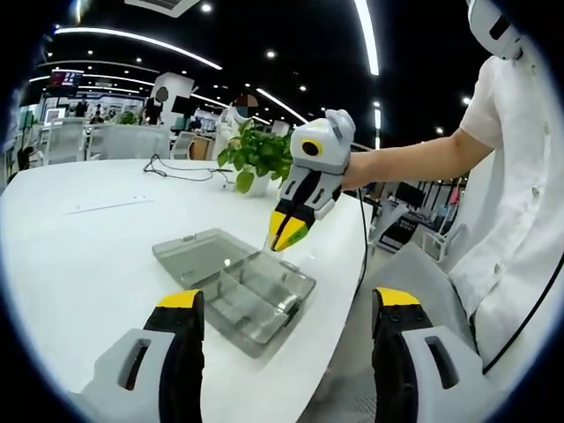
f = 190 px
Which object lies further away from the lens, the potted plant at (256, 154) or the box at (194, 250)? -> the potted plant
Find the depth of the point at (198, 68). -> 346.0 cm
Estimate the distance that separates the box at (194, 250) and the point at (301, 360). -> 24.7 cm
